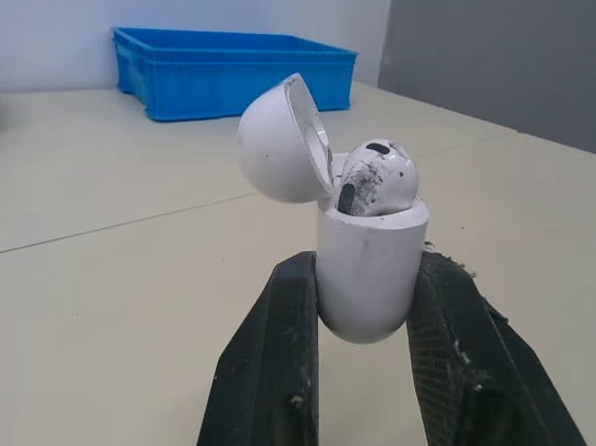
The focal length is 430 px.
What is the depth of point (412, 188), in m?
0.075
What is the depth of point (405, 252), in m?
0.074
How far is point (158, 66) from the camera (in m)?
0.454
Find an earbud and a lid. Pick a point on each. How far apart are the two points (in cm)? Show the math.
Earbud: at (380, 174), depth ~ 7.2 cm
Lid: at (286, 158), depth ~ 7.0 cm
Difference across the image ~ 1.6 cm
Depth difference = 7.2 - 7.0 = 0.2 cm
Straight-line distance = sqrt(difference across the image**2 + depth difference**2) = sqrt(1.6**2 + 0.2**2) = 1.6 cm
